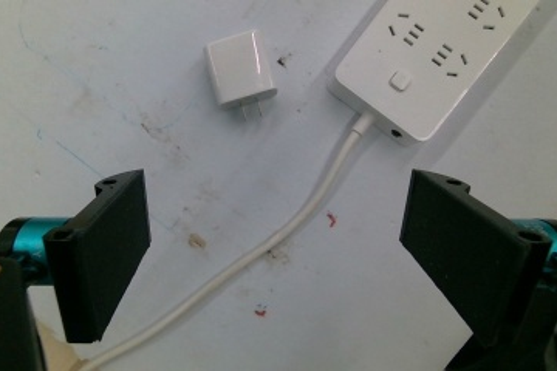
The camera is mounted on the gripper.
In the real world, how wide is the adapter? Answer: That'd be about 45 mm.
